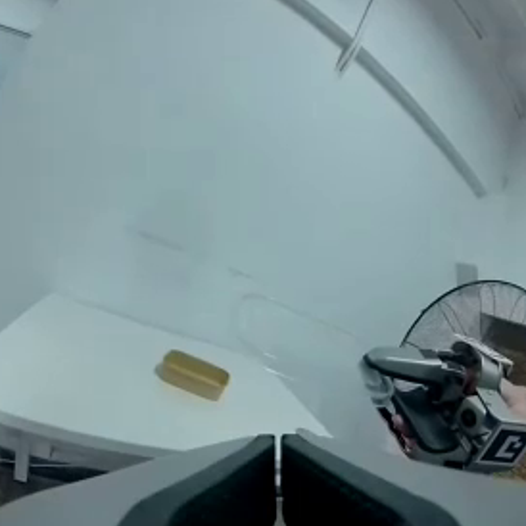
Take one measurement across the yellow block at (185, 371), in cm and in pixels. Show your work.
Actual size: about 16.3 cm
Edges: (160, 361), (226, 388)
Apparent size = sqrt((226 - 160)^2 + (388 - 361)^2) = 71 px
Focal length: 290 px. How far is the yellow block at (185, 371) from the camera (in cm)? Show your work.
Depth = focal length * actual size / apparent size = 290 * 16.3 / 71 = 66.6 cm
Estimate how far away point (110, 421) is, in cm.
42.2
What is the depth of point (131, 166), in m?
0.79
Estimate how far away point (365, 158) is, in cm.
112.2
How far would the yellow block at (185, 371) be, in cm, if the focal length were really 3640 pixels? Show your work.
Depth = focal length * actual size / apparent size = 3640 * 16.3 / 71 = 835.7 cm
